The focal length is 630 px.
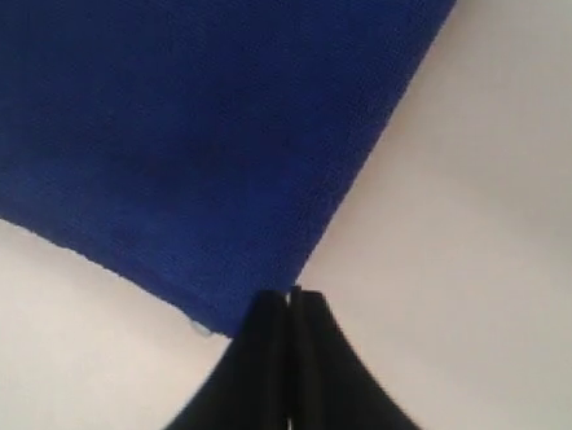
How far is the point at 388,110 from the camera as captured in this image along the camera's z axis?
178mm

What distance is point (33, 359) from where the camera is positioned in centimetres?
18.4

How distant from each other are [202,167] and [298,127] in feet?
0.095

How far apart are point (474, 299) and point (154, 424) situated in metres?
0.101

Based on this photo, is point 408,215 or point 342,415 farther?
point 408,215

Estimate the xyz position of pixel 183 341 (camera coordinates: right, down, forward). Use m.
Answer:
(-0.030, 0.036, 0.188)

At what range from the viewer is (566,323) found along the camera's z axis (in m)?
0.201

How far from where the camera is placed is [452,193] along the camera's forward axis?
19.1 cm

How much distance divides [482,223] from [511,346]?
0.129 feet

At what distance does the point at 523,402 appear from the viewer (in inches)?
7.98

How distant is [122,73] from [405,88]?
0.079 meters

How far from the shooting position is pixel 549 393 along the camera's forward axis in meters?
0.203

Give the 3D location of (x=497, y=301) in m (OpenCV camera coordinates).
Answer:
(0.064, 0.026, 0.197)

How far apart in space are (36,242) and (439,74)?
0.410ft

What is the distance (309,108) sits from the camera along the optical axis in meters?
0.176

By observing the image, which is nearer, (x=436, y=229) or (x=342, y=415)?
(x=342, y=415)

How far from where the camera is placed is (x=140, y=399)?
0.189 metres

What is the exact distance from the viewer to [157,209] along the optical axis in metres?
0.177

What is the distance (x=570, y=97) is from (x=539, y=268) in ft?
0.171

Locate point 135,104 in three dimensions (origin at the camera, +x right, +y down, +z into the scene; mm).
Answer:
(-41, -30, 173)
